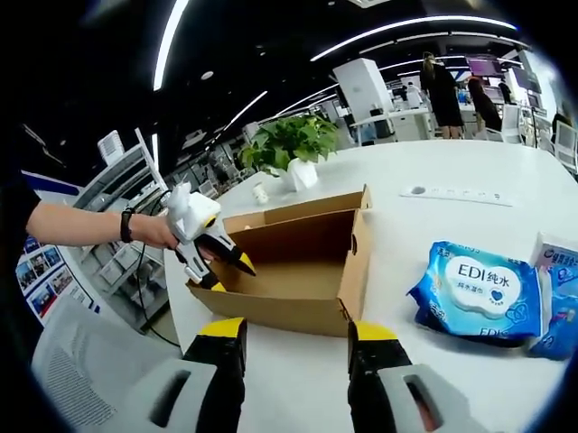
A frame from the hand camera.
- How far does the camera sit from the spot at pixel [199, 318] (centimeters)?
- About 34.1 centimeters
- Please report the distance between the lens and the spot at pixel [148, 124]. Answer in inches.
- About 100.0 inches
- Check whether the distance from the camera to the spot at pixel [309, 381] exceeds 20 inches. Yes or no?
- No
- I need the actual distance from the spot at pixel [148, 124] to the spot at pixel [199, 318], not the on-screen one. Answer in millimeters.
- About 4274 millimeters
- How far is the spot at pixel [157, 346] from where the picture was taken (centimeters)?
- About 23.9 centimeters
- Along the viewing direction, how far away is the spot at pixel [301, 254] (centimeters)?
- About 36.4 centimeters
